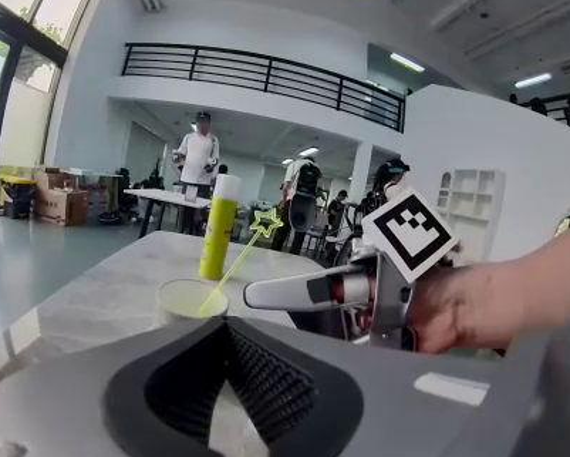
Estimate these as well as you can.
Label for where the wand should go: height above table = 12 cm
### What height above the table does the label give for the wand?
The label gives a height of 12 cm above the table.

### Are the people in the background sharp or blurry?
Somewhat blurry

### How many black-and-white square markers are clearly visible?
There is one black-and-white square marker.

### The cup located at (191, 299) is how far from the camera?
22 cm

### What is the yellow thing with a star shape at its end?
A star-tipped stick or wand

